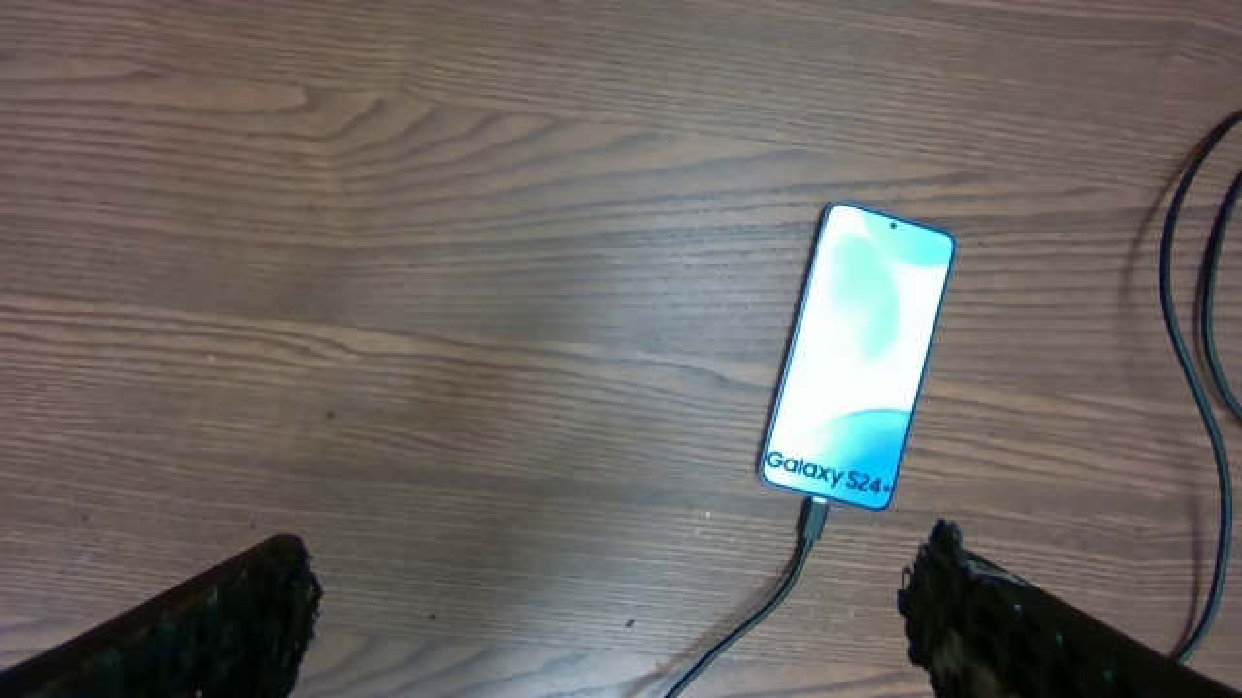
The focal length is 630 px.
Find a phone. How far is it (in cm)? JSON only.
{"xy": [882, 258], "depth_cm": 34.0}
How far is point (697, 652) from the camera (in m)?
0.341
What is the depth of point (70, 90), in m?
0.320
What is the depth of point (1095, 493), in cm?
35.7
